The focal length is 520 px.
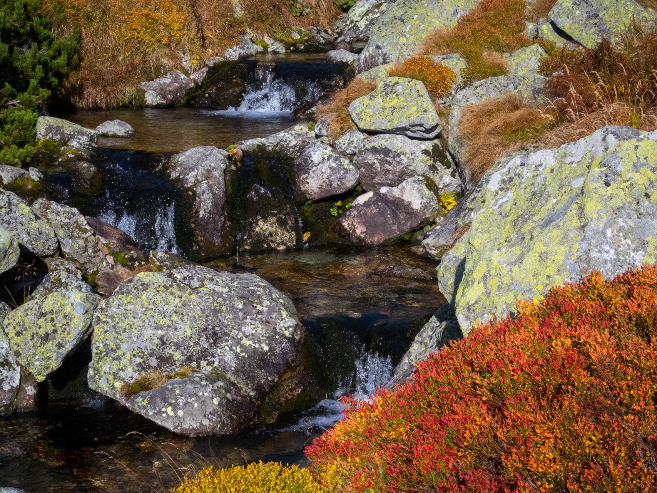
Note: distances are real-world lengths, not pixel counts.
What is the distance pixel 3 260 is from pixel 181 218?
480cm

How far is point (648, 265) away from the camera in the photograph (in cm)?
392

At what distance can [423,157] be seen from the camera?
12.2m

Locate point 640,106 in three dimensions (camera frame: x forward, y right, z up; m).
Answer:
(8.59, 5.14, 2.30)

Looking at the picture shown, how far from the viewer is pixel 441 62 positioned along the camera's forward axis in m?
13.5

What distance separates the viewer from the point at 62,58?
13708 mm

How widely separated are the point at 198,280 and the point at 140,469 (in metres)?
2.50

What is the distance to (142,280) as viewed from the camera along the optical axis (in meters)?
6.78

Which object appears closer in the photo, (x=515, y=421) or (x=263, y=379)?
(x=515, y=421)

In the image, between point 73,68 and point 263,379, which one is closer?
point 263,379

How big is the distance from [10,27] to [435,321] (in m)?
12.3

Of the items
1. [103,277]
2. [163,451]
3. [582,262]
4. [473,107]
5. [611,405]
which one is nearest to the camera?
[611,405]

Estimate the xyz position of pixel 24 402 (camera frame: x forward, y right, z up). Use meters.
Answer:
(6.51, -3.80, -1.95)

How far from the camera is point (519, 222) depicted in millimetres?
4590

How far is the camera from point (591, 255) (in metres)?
4.05

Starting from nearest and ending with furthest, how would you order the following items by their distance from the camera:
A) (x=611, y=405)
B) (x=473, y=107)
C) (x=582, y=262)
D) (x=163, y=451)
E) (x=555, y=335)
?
(x=611, y=405) < (x=555, y=335) < (x=582, y=262) < (x=163, y=451) < (x=473, y=107)

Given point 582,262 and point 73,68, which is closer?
point 582,262

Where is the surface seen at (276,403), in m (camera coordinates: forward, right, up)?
(6.62, -0.66, -1.99)

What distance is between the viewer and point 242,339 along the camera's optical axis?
6.72m

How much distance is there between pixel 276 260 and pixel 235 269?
0.92 m

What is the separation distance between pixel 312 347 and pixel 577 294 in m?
4.32

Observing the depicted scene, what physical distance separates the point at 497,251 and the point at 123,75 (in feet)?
55.1

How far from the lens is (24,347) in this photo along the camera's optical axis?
6.55m
